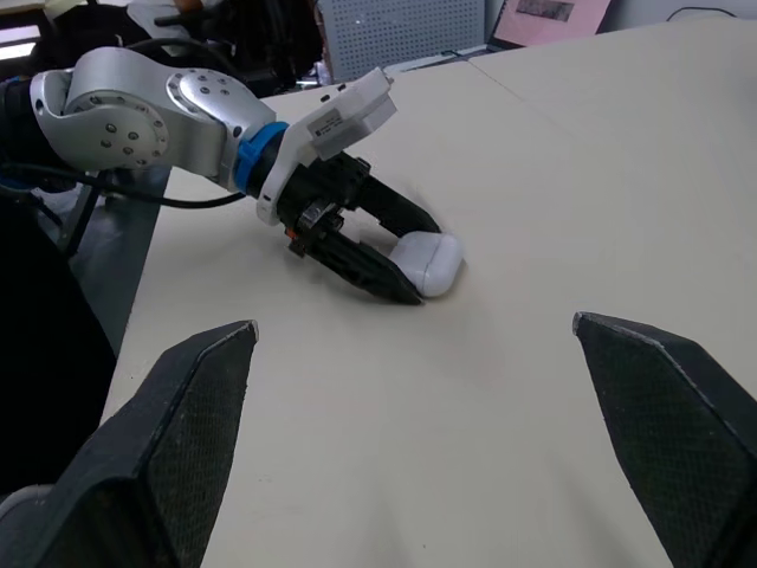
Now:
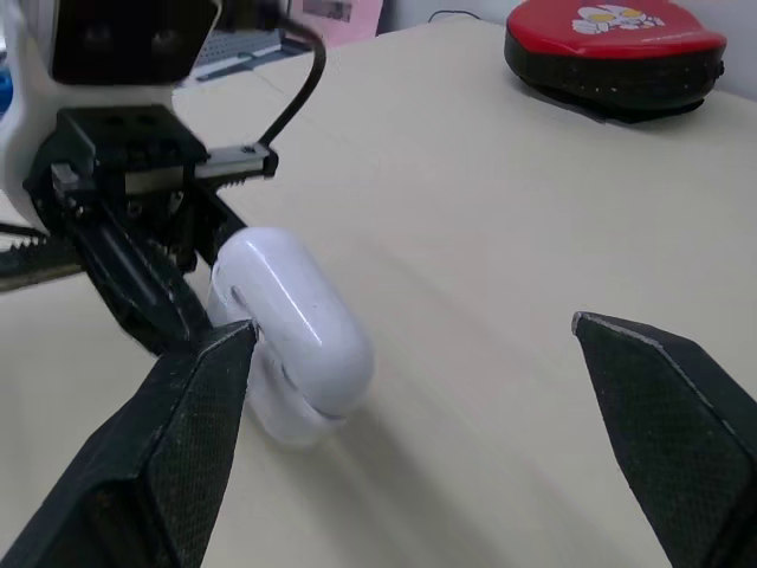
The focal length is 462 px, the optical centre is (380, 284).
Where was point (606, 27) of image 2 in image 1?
out of view
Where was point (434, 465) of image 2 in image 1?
hidden
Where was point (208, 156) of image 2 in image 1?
moved
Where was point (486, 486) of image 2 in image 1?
hidden
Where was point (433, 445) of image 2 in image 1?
hidden
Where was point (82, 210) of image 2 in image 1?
moved
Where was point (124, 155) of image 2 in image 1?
moved
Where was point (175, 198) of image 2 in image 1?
moved
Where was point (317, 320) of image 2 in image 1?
moved
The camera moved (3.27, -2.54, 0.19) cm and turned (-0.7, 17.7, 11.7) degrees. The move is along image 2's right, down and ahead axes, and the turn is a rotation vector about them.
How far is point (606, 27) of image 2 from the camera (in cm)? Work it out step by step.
In image 1: out of view, so can't triangulate
Depth by eye ≈ 46.0 cm
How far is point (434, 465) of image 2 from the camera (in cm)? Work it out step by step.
In image 1: hidden, so can't triangulate
Depth by eye ≈ 20.9 cm
